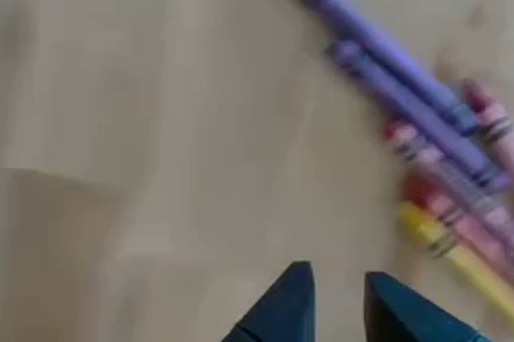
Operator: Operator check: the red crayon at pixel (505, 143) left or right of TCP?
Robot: Right, as far as I can tell.
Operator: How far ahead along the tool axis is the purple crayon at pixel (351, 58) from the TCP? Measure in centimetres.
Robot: Roughly 8.7 centimetres.
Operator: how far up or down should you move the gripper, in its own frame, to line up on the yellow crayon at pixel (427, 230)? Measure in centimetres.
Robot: You'd move 2.2 centimetres down.
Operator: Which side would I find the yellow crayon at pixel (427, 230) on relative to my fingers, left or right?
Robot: Going by the photo, right.
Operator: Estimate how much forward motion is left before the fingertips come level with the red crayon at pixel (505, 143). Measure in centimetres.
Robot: Around 8.8 centimetres to go.
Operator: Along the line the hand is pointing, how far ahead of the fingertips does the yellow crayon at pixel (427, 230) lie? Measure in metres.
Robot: It's 0.078 metres.
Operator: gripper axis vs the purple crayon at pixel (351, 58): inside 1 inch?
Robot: Nope.
